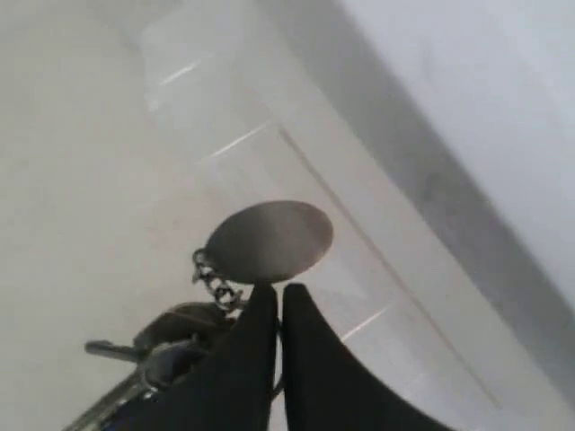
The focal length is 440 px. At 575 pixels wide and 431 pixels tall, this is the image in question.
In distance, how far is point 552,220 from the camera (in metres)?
0.07

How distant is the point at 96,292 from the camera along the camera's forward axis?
0.866 feet

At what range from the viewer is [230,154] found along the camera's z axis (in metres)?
0.29

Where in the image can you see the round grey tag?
(269, 241)

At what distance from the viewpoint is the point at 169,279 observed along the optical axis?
0.906ft

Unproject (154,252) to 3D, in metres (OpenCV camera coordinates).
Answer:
(-0.082, 0.035, 0.276)

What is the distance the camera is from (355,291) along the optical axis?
11.75 inches

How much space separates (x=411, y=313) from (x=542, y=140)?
0.25m

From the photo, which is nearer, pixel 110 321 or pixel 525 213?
pixel 525 213

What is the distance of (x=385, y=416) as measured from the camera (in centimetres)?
6.3

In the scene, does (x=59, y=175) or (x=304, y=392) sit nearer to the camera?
(x=304, y=392)

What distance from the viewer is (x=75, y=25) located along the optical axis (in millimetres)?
284

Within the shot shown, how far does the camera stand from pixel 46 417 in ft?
0.81

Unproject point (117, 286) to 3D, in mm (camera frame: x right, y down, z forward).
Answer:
(-101, 54, 267)

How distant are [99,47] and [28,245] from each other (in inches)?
5.13

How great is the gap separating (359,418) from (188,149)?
0.25 meters
